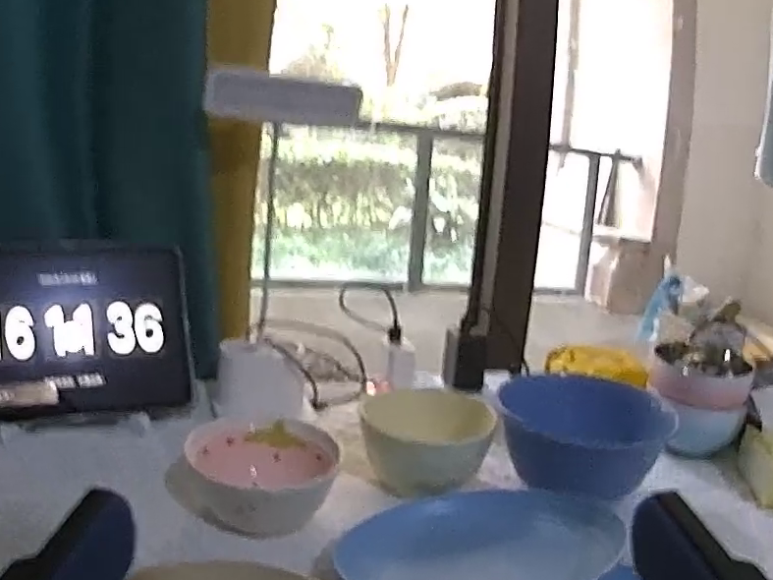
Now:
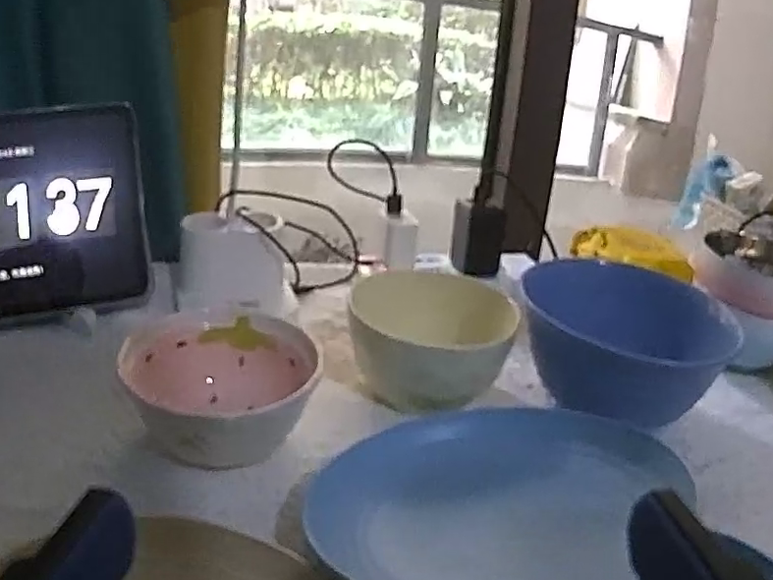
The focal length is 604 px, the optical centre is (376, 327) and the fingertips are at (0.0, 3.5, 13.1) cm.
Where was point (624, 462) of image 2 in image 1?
[583, 525]
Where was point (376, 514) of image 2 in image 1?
[389, 565]
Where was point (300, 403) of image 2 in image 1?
[325, 487]
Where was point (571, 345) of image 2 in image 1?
[536, 440]
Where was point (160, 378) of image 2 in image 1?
[214, 465]
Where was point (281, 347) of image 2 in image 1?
[309, 446]
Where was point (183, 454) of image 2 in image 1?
[232, 522]
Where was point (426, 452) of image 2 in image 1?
[426, 522]
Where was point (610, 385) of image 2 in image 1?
[569, 469]
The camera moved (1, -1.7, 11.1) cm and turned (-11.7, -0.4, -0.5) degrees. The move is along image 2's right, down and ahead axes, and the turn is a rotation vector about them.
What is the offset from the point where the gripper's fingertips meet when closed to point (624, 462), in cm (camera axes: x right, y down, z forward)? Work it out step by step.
Match in image 1: (583, 525)
Lens distortion: too large to triangulate
Depth ≈ 31.9 cm
Right of the camera ≈ 14.2 cm
Down from the camera ≈ 7.7 cm
Offset = (right, down, depth) - fingertips = (14.2, 7.7, 31.9) - (0.0, 3.5, 13.1) = (14.2, 4.2, 18.8) cm
Between the fingers? no
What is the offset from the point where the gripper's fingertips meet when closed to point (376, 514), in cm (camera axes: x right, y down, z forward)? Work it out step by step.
Match in image 1: (389, 565)
Lens distortion: too large to triangulate
Depth ≈ 31.4 cm
Right of the camera ≈ 0.0 cm
Down from the camera ≈ 10.1 cm
Offset = (right, down, depth) - fingertips = (0.0, 10.1, 31.4) - (0.0, 3.5, 13.1) = (0.0, 6.6, 18.3) cm
Between the fingers? no
